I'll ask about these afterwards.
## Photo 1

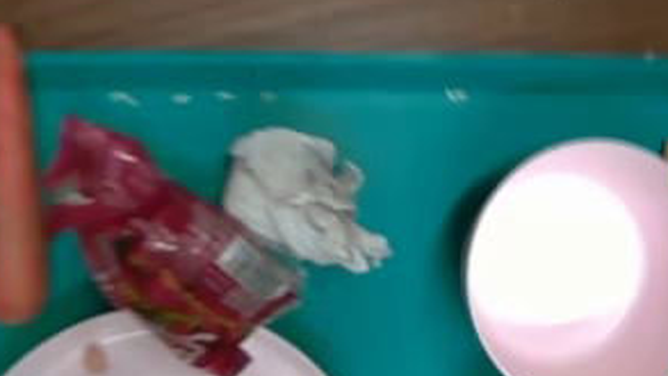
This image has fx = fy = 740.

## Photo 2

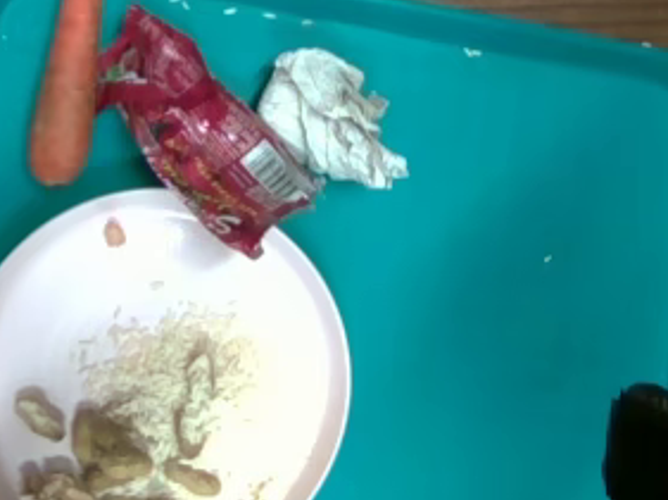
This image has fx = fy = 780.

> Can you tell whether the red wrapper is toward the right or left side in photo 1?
left
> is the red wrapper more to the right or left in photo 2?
left
